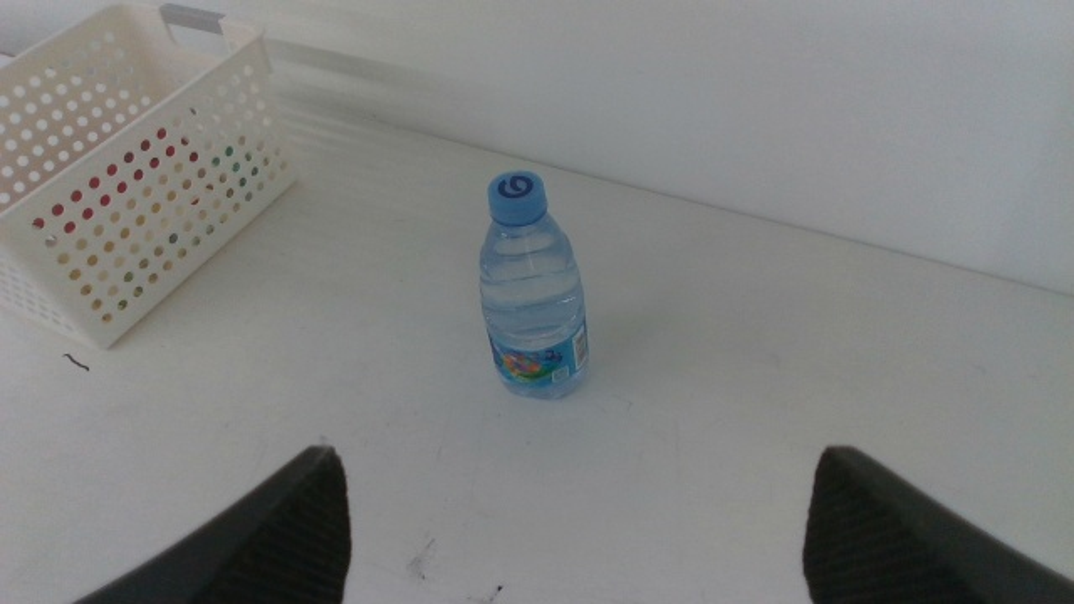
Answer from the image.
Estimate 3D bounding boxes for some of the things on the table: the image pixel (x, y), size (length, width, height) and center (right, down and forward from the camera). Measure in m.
- blue plastic water bottle: [531, 287]; [0.060, 0.031, 0.175]; [-0.001, 0.006, 0.457] m

